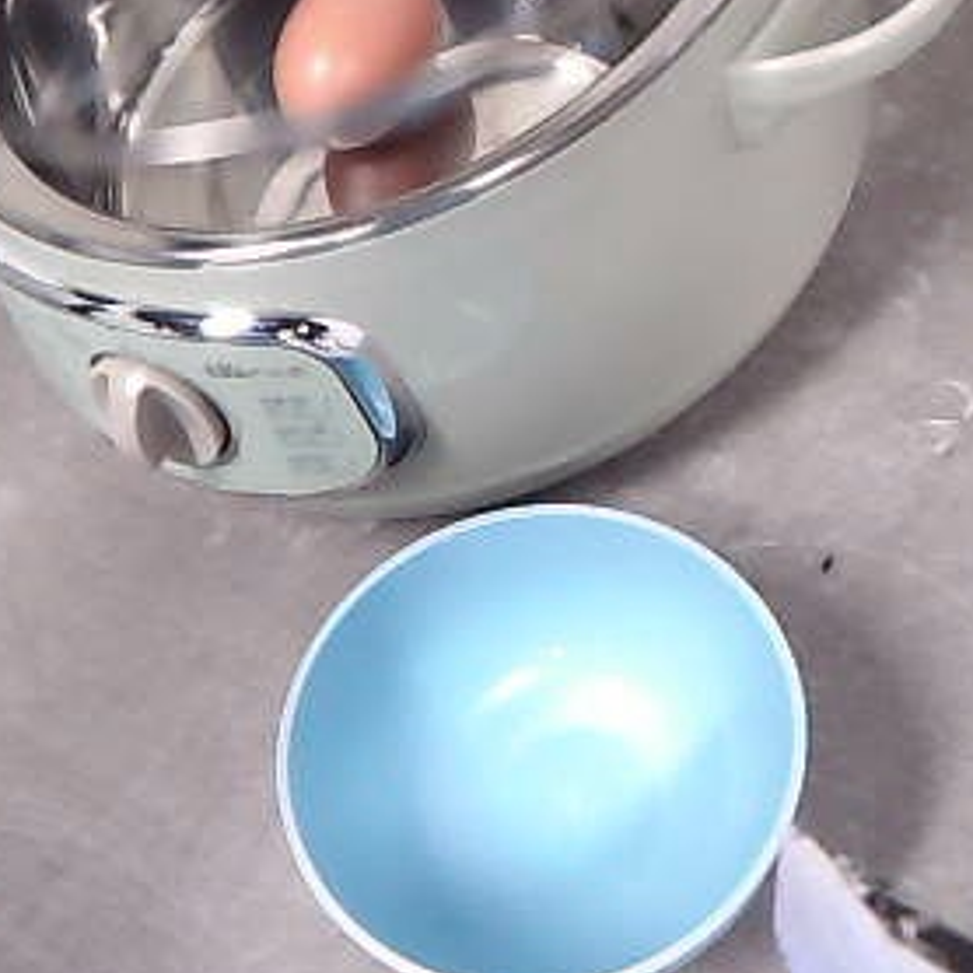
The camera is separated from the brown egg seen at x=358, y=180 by 456 mm.
